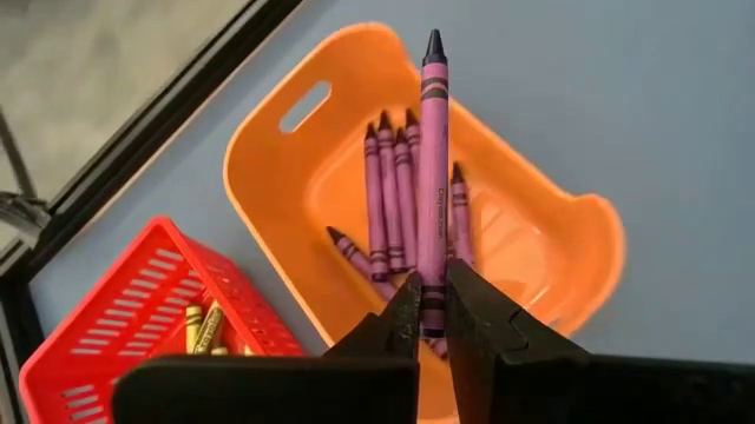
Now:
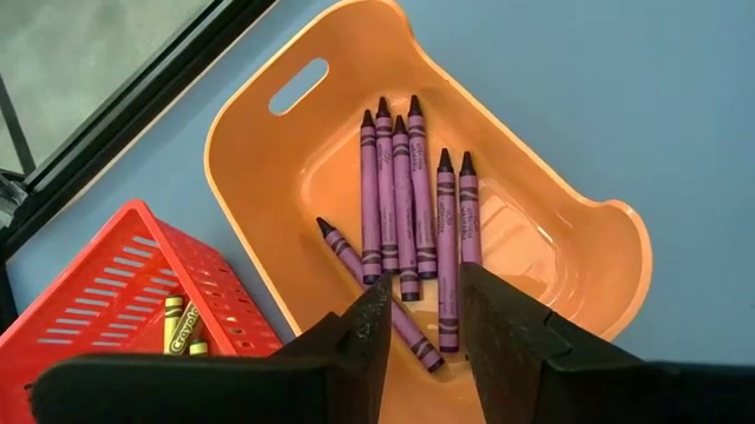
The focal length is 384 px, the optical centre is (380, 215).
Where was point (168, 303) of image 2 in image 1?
[188, 312]
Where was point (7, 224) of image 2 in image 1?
[32, 245]
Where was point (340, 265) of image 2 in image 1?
[350, 267]
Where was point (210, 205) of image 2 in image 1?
[224, 219]
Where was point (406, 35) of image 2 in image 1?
[401, 57]
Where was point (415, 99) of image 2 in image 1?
[410, 112]
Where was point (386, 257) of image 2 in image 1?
[392, 257]
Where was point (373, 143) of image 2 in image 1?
[376, 153]
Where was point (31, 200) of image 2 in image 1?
[54, 223]
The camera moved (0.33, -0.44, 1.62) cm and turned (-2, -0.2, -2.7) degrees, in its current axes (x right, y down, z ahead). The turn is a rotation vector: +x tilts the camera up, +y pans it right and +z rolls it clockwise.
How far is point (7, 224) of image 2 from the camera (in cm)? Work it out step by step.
Same point in image 1: (32, 245)
Lens distortion: small
With the camera's turn undone = (32, 245) rotated by (2, 0.2, 2.7) degrees = (34, 215)
Shift in x = 34 - 7 = 27 px
Pixels from centre = 34 - 380 = -346 px
Depth = (focal length * move right - pixels from centre * move ahead) / shift = (384 * 0.33 - (-346) * 1.62) / 27 = (126.72 - (-560.52)) / 27 = 687.24 / 27 = 25.5 cm
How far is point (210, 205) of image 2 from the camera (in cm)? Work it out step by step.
Same point in image 1: (224, 219)
Lens distortion: small
With the camera's turn undone = (224, 219) rotated by (2, 0.2, 2.7) degrees = (226, 198)
Shift in x = 226 - 210 = 16 px
Pixels from centre = 226 - 380 = -154 px
Depth = (focal length * move right - pixels from centre * move ahead) / shift = (384 * 0.33 - (-154) * 1.62) / 16 = (126.72 - (-249.48)) / 16 = 376.2 / 16 = 23.5 cm
